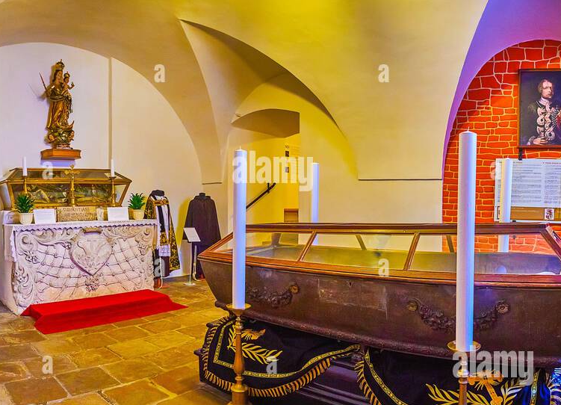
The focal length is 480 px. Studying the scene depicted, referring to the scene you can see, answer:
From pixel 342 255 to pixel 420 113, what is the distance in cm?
297

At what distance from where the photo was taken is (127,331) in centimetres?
462

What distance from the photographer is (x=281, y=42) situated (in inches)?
231

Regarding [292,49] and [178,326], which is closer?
[178,326]

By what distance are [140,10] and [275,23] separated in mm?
1766

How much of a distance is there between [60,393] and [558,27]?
19.1 feet

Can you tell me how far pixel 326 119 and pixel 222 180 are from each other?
2203 millimetres

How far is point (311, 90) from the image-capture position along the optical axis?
6.20 meters

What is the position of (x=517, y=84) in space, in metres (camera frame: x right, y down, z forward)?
(2.78, -1.38, 5.67)

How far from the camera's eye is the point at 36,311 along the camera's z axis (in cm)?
506

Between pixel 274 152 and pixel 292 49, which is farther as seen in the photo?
pixel 274 152

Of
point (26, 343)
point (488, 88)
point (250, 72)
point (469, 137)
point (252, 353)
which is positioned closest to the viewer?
point (469, 137)

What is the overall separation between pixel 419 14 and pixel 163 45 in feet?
11.7

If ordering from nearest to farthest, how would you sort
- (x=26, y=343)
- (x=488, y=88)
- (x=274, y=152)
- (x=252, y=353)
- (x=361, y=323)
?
(x=361, y=323), (x=252, y=353), (x=26, y=343), (x=488, y=88), (x=274, y=152)

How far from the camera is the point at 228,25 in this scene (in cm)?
598

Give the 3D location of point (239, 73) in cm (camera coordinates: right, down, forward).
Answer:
(-62, -192, 712)

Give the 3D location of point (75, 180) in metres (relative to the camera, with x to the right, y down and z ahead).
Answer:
(-2.85, -0.30, 6.55)

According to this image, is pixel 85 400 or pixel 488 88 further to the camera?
pixel 488 88

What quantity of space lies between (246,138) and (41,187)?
3449 mm

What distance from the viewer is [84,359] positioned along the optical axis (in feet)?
12.4

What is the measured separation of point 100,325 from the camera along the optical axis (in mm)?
4842

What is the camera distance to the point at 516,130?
5669 mm

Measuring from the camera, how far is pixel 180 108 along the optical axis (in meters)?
7.66
